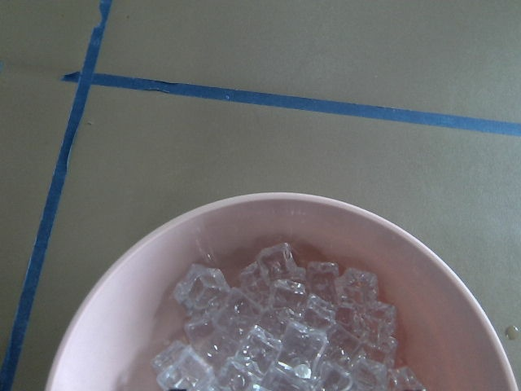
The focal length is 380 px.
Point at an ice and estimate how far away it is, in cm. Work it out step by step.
Location: (322, 273)
Opposite edges: (321, 297), (323, 262)
Apparent size = √((323 − 321)² + (297 − 262)²) = 35 px
Physical size ≈ 2.1 cm
Distance from the camera = focal length × physical size / apparent size = 380 × 2.1 / 35 = 22.8 cm
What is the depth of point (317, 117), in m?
0.292
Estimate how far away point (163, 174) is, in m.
0.284
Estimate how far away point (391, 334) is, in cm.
22.5
